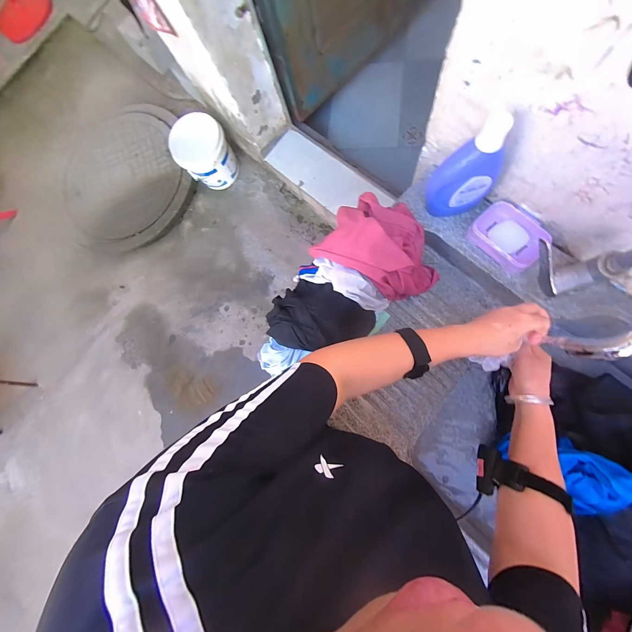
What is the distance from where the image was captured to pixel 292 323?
518 mm

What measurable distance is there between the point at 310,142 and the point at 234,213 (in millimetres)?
548

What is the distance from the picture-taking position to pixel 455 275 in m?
0.626

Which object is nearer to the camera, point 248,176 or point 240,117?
point 240,117

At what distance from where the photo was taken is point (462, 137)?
49.9 cm

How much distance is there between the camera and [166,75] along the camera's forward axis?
1677mm

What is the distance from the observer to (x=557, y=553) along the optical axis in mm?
337

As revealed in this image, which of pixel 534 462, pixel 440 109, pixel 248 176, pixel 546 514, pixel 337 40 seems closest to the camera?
pixel 546 514

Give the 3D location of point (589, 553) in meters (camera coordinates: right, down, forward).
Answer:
(0.501, 0.435, 0.525)

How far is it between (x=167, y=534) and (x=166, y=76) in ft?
7.568

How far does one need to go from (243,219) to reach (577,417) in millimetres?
1549

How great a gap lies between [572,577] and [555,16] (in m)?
0.616

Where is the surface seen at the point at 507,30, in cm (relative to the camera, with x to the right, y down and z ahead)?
(22.8, -34.1, 34.3)

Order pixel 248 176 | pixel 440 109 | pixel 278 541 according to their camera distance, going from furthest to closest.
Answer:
pixel 248 176 → pixel 440 109 → pixel 278 541

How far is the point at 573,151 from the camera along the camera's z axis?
0.389m

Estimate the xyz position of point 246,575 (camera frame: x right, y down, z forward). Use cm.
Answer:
(-4.2, 15.5, 17.1)

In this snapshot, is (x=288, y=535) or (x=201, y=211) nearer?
(x=288, y=535)

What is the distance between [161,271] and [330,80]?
4.281 feet

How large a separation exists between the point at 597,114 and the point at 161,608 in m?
0.592

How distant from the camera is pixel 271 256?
1.547 m

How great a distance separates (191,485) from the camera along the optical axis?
0.179 metres

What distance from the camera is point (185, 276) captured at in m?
1.609
